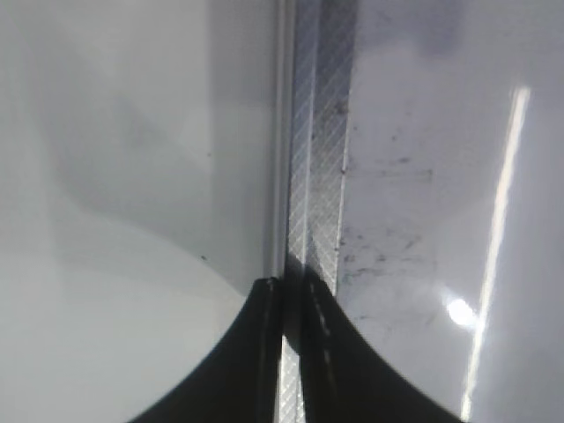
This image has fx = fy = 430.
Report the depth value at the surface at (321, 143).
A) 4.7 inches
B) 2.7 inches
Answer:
A
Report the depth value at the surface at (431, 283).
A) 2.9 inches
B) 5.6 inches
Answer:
B
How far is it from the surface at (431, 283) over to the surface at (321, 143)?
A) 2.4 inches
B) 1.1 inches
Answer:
A
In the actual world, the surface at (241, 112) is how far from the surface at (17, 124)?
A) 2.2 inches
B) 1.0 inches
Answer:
A
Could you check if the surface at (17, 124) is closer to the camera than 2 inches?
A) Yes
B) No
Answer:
B
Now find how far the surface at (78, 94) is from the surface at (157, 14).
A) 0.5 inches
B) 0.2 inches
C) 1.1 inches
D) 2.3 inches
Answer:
C
